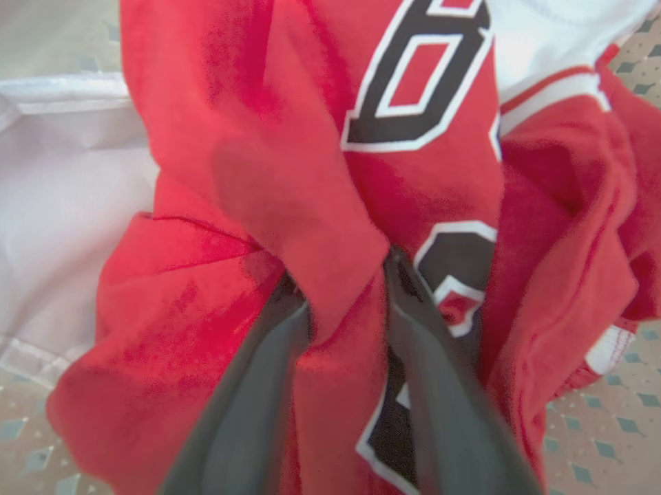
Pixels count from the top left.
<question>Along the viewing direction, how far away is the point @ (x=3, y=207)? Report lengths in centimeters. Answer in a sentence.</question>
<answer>The camera is 9.1 centimetres from the point @ (x=3, y=207).</answer>
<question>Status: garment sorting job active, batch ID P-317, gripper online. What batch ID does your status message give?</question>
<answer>The batch ID is P-317.</answer>
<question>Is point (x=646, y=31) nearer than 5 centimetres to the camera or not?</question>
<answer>Nope</answer>
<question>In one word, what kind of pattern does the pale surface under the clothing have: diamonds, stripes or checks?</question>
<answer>Diamonds</answer>
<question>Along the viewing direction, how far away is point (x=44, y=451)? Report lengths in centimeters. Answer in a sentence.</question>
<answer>It's 10.7 centimetres away.</answer>
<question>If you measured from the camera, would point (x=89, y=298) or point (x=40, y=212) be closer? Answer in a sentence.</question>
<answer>It's point (x=40, y=212).</answer>
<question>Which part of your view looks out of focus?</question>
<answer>The gripper fingers near the bottom</answer>
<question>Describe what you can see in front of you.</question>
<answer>A crumpled pile of red fabric with black and white trim fills most of the view, and two blurry dark gripper fingers reach into it from the bottom. White material lies to the left and at the top right. Underneath is a pale surface with a pattern of small grey-green diamonds.</answer>
